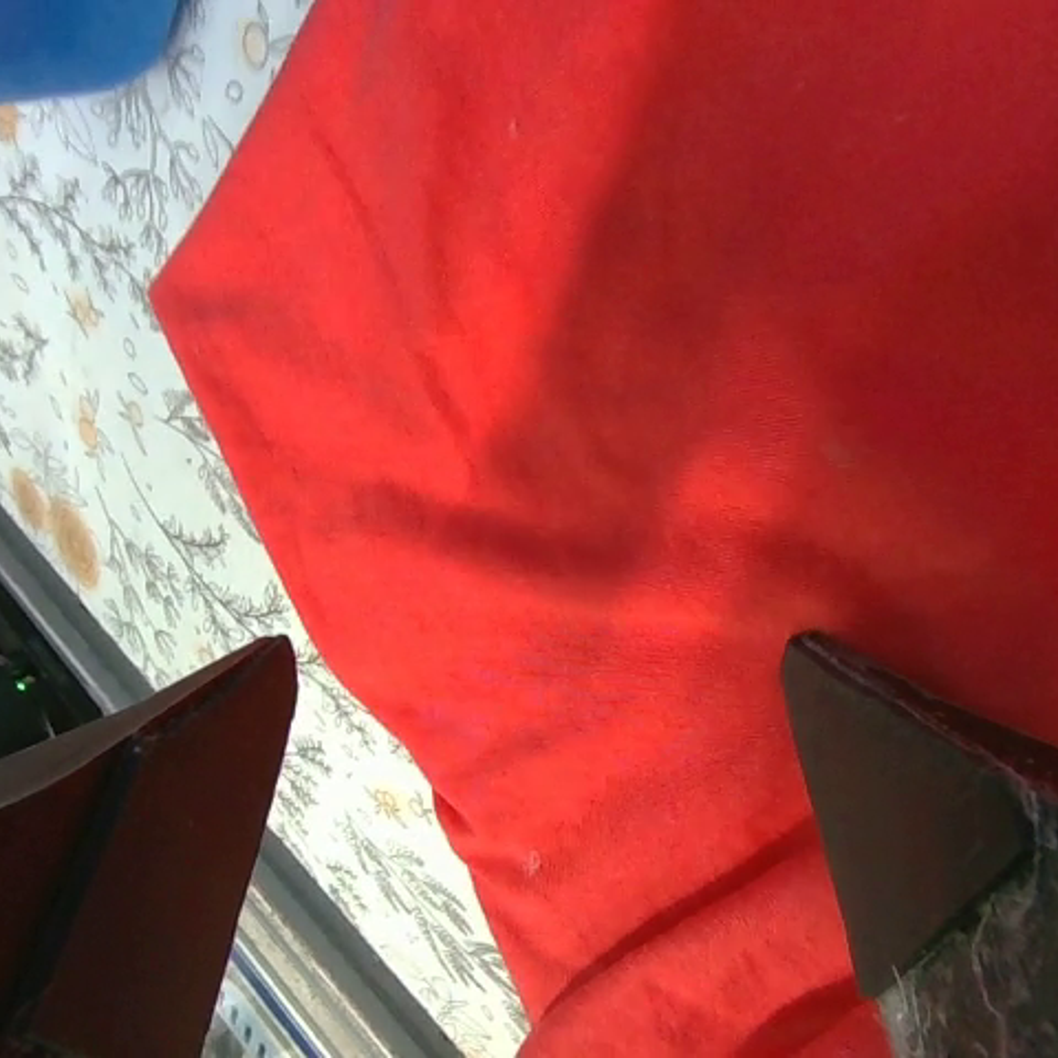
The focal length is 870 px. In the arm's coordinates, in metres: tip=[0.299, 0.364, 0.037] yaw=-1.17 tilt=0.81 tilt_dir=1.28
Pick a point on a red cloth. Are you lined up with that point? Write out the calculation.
Red cloth: at (629, 342)
Where the gripper would land if lowered vertically: (617, 601)
Gap right in the picture ≈ 0.000 m
Gap up in the picture ≈ 0.049 m
Picture right, in the arm's axes = (cos(yaw), sin(yaw)) = (cos(-1.17), sin(-1.17)) = (0.390, -0.921)
Picture up, in the arm's axes = (-sin(yaw), cos(yaw)) = (0.921, 0.390)
Move = gap right · picture right + gap up · picture up = 0.000 · (0.390, -0.921) + 0.049 · (0.921, 0.390) = (0.045, 0.019) m
New position = tip + move = (0.299, 0.364) + (0.045, 0.019) = (0.344, 0.383) m
Distance to move = √(0.045² + 0.019²) = 0.049 m
Lined up (within 0.02 m)? 0.049 ≥ 0.02, so no
